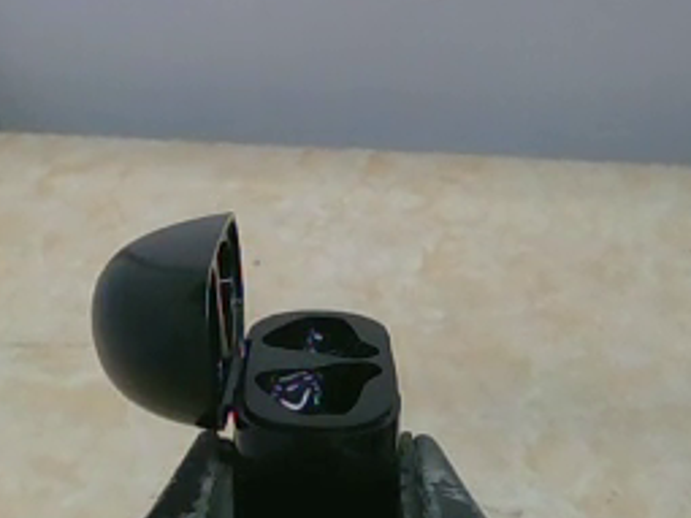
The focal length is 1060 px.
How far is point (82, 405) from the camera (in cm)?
54.0
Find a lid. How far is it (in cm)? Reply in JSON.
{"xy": [169, 299], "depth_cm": 12.6}
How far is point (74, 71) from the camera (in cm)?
87.0
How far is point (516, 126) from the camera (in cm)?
79.1
